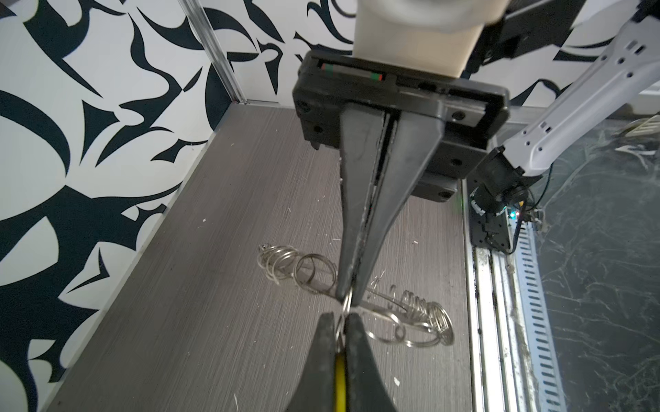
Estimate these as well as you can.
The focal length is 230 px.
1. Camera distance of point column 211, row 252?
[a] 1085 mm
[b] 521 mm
[b] 521 mm
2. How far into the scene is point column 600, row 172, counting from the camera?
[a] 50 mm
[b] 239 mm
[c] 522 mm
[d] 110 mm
[c] 522 mm
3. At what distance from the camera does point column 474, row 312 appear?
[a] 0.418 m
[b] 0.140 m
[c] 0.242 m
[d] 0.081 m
[a] 0.418 m
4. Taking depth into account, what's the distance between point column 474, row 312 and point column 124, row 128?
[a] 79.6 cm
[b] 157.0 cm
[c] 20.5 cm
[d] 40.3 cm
[a] 79.6 cm
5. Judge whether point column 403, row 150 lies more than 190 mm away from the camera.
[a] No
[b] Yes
[a] No
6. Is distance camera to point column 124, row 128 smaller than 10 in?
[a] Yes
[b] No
[b] No
